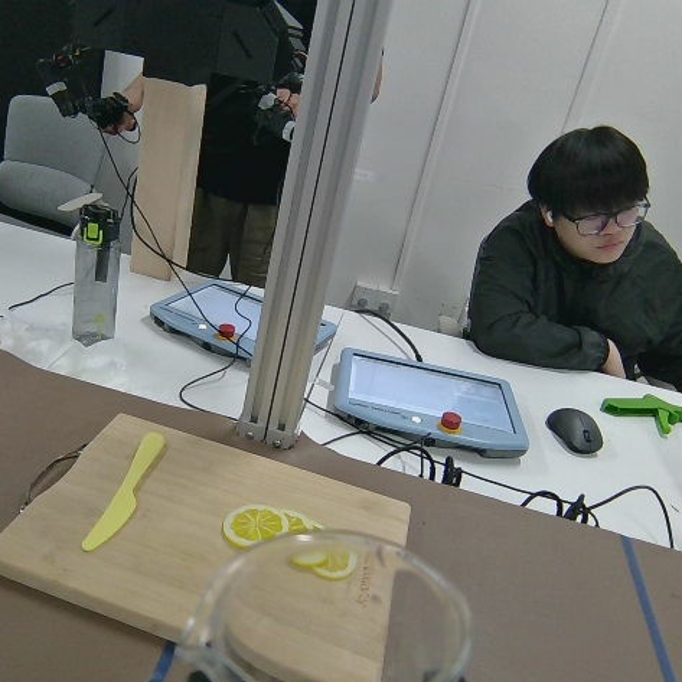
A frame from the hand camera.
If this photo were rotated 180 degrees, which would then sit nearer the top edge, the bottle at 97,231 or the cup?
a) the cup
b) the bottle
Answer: a
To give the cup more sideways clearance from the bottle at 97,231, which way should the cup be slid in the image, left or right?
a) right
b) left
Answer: a
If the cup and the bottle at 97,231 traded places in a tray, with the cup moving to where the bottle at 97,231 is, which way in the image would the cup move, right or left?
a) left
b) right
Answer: a
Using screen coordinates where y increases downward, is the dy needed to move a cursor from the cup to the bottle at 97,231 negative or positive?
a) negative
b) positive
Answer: a
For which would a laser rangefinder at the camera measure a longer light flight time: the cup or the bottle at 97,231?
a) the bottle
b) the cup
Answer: a
